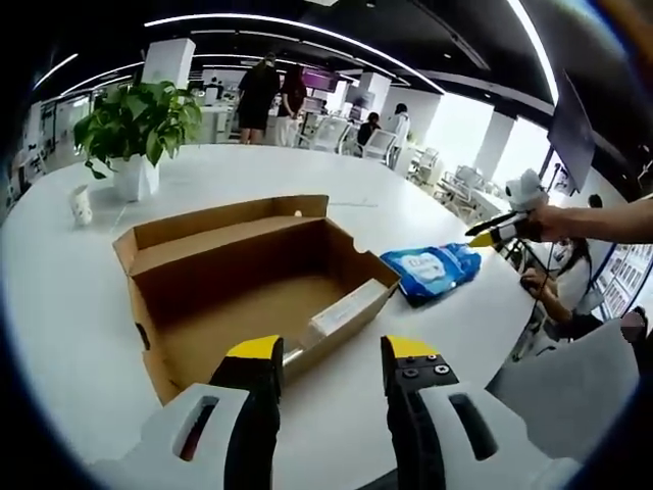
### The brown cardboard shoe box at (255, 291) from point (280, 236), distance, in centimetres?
Approx. 8.9 centimetres

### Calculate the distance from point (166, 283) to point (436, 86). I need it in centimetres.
Approx. 629.5 centimetres

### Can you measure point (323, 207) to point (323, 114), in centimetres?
Approx. 339.5 centimetres

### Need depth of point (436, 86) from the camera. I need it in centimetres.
Approx. 402.0 centimetres

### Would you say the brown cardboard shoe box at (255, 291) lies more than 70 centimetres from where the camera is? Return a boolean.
False

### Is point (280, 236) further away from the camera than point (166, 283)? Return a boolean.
True

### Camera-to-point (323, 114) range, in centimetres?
Approx. 306.1 centimetres

